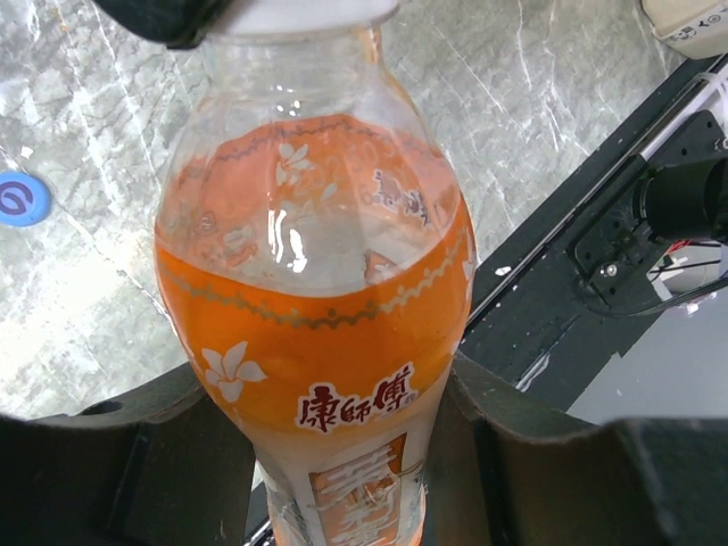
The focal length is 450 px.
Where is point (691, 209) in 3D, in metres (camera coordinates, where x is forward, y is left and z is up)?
(0.341, -0.254, 0.051)

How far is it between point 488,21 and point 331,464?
0.37 metres

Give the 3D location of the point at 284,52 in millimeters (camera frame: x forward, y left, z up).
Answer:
(63, 11, 32)

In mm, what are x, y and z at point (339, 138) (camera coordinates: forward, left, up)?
(67, 3, 21)

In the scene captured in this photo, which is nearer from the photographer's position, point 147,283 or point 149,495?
point 149,495

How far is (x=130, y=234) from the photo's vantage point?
0.28 metres

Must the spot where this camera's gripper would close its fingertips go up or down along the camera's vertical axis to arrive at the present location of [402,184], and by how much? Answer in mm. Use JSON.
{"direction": "up", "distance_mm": 32}

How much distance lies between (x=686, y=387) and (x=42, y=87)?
0.57m

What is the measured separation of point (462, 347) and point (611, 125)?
236mm

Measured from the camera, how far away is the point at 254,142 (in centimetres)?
6.7

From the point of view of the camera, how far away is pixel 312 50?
0.204ft

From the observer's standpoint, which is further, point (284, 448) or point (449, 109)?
point (449, 109)

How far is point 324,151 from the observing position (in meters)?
0.07

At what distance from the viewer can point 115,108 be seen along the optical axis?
0.28m

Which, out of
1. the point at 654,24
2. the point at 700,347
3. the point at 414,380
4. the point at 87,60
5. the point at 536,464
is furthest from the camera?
the point at 700,347

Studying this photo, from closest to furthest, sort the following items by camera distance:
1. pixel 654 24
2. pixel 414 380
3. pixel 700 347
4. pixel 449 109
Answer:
pixel 414 380 < pixel 449 109 < pixel 654 24 < pixel 700 347

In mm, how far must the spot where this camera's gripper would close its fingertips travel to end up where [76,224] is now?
216

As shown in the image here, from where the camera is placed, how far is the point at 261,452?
91 mm

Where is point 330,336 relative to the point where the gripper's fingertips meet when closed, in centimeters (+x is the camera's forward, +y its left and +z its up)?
(-8.5, -0.1, 0.9)

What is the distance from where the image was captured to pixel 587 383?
0.38 meters

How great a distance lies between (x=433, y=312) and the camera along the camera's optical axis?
0.07 m

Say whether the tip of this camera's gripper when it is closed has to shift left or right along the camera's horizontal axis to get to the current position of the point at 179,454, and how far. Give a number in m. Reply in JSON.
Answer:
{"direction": "left", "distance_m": 0.023}

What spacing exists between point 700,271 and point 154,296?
469 millimetres

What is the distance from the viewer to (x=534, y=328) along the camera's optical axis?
1.204 ft

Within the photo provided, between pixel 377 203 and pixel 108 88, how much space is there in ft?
0.93

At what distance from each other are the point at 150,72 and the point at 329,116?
0.27m

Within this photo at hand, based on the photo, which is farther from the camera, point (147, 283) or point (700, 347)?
point (700, 347)
